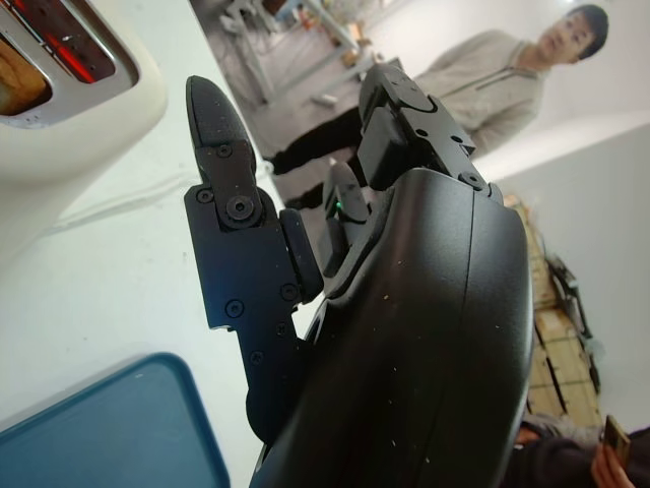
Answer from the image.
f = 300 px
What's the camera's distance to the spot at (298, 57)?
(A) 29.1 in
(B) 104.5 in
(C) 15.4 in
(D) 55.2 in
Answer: B
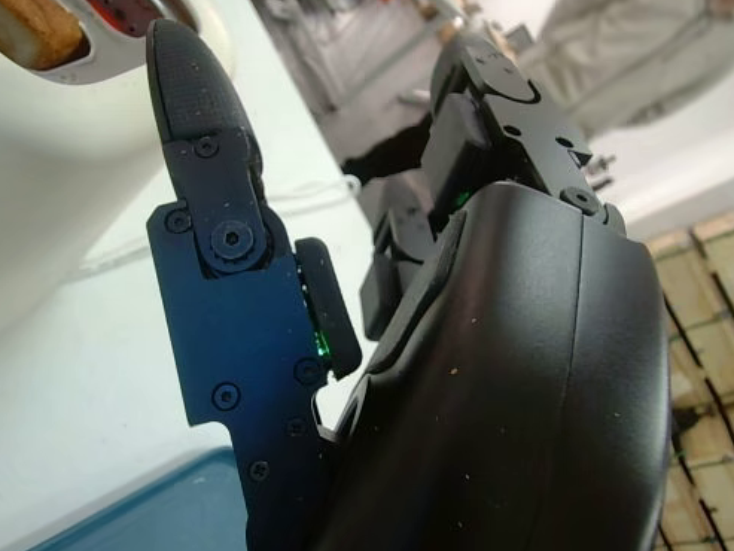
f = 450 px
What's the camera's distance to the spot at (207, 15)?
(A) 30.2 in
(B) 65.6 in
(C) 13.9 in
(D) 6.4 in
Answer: D
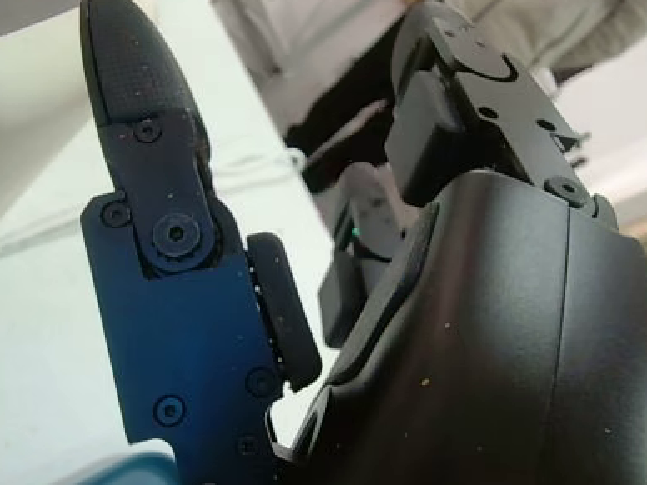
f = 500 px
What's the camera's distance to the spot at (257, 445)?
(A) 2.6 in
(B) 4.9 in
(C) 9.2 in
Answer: A
